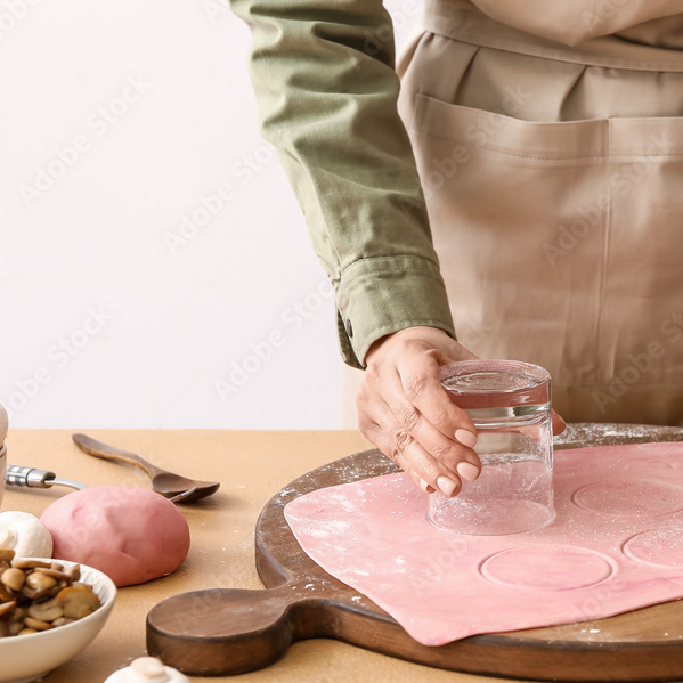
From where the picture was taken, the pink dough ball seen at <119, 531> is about 101.0 cm away.
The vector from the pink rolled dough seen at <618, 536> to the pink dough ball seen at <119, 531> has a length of 30.8 cm.
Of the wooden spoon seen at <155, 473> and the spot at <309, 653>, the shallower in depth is the spot at <309, 653>.
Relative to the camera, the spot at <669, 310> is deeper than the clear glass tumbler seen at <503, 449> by 20.8 cm.
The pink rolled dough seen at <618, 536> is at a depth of 105.4 cm.
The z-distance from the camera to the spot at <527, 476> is 112.7 cm.
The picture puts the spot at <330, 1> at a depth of 121.7 cm.
